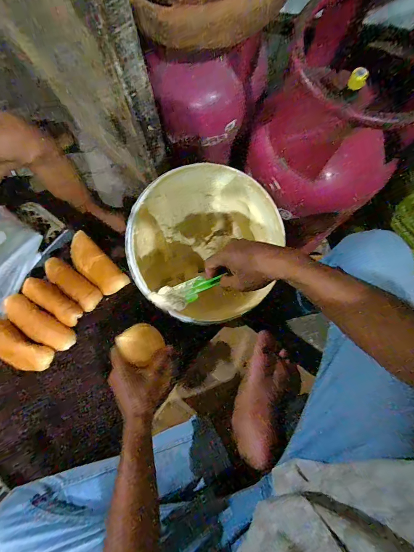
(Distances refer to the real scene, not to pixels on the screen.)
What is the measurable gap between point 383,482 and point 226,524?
0.755 ft

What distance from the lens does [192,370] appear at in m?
0.606

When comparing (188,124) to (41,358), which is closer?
(41,358)

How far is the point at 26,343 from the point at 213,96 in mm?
639

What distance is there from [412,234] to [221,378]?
47.5cm

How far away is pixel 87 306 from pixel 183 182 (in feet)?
1.050

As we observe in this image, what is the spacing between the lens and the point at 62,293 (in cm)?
62.5

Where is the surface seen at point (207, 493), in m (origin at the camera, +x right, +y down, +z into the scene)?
(0.000, 0.363, 0.495)

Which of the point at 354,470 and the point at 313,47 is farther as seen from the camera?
the point at 313,47

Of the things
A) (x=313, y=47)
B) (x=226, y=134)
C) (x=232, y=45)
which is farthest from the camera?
(x=226, y=134)

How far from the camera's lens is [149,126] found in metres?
0.607

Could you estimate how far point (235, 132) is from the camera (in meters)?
0.661

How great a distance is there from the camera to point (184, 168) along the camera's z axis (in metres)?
0.586

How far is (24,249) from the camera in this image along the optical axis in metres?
0.668

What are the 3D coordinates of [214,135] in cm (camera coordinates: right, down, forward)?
(1.7, -32.0, 67.7)

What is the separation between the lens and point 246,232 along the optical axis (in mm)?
668

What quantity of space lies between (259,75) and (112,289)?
1.712ft

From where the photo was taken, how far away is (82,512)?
0.451m

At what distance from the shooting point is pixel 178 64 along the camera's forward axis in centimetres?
60.4

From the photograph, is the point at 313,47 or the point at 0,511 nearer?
the point at 0,511

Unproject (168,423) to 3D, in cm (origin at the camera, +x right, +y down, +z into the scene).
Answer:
(-7.3, 27.5, 55.5)

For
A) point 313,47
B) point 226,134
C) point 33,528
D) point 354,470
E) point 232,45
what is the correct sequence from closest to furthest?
point 354,470, point 33,528, point 313,47, point 232,45, point 226,134

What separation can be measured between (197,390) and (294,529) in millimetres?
285
